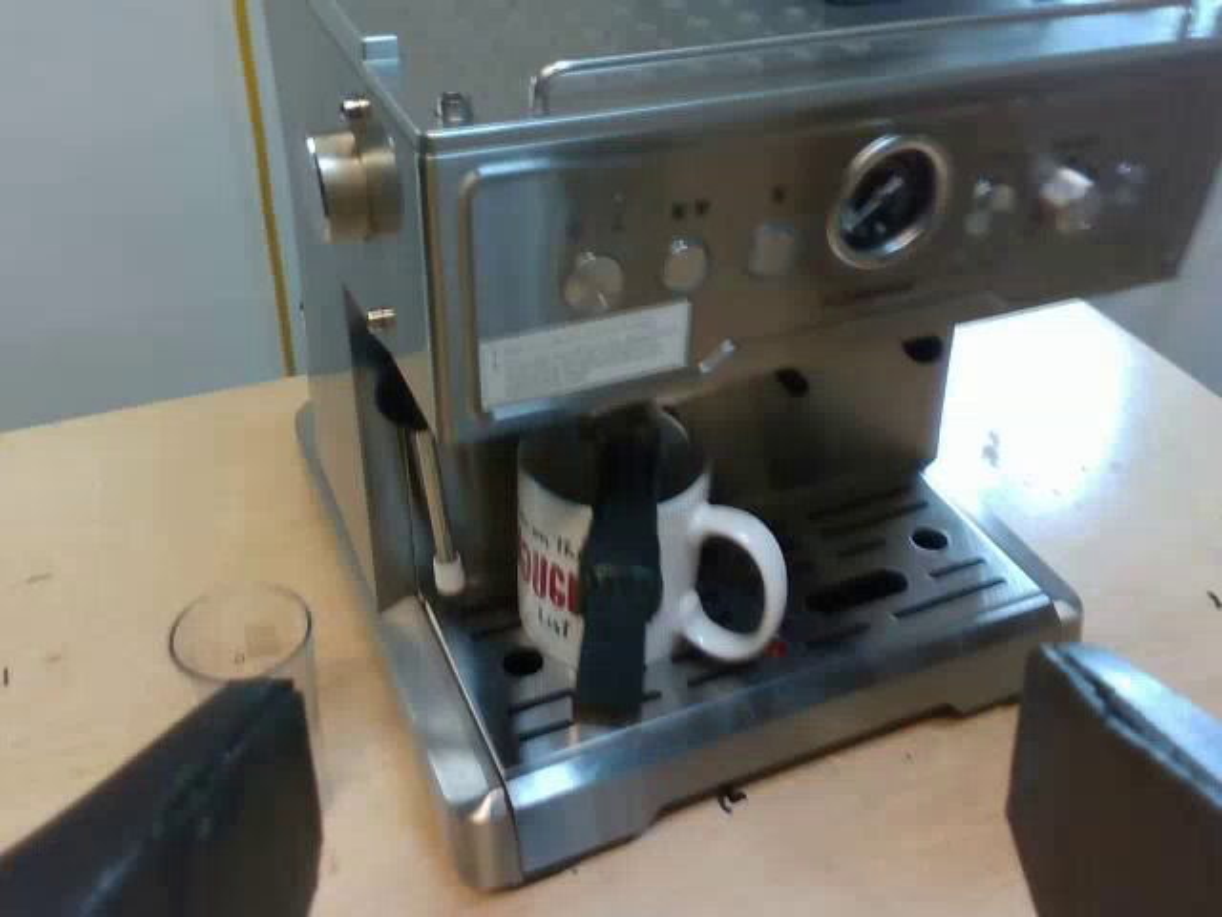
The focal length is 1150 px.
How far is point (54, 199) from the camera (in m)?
0.904
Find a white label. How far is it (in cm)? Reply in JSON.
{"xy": [583, 354], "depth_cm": 35.4}
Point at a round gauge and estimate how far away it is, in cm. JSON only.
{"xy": [892, 199], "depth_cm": 37.7}
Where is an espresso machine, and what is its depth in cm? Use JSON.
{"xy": [732, 214], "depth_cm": 34.6}
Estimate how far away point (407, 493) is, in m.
0.503
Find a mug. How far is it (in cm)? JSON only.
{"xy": [558, 457], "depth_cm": 47.1}
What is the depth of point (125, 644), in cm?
57.8
